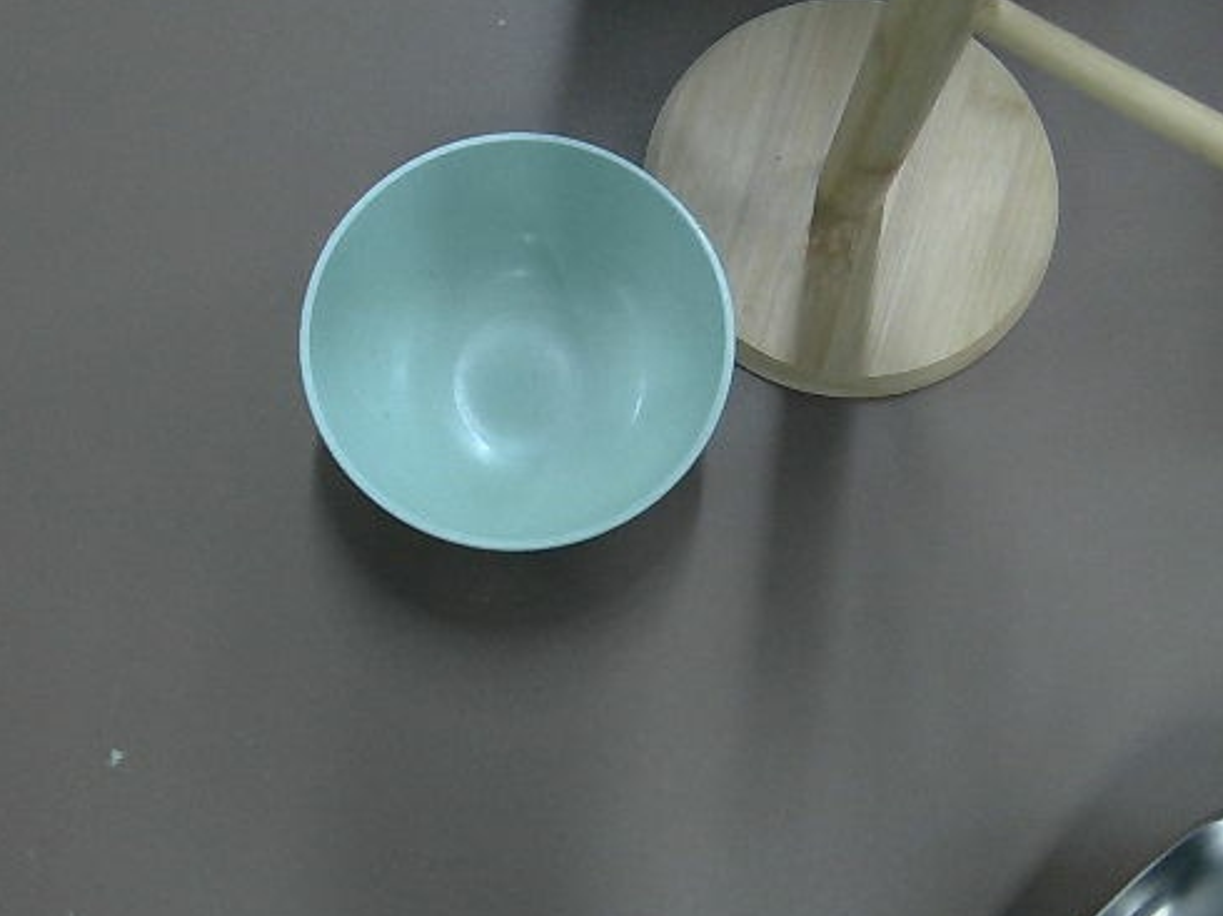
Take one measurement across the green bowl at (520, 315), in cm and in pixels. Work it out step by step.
Actual size ≈ 13.3 cm
Edge pixels: (300, 341), (732, 341)
Size in the image = 732 - 300 = 432 px
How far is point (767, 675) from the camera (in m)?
0.39
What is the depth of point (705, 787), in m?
0.39
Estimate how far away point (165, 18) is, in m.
0.43
